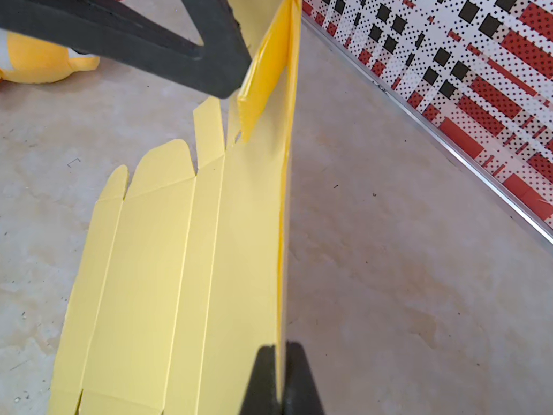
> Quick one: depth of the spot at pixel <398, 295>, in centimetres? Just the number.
38.7
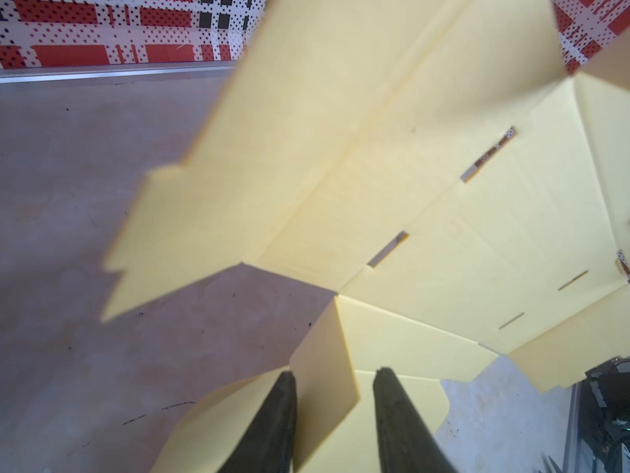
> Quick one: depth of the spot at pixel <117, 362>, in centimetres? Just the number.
22.3
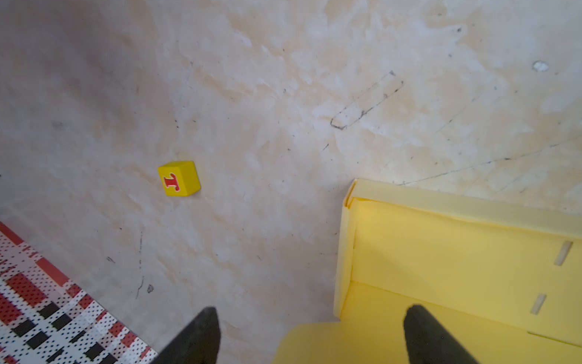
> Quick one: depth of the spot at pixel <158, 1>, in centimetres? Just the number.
21.0
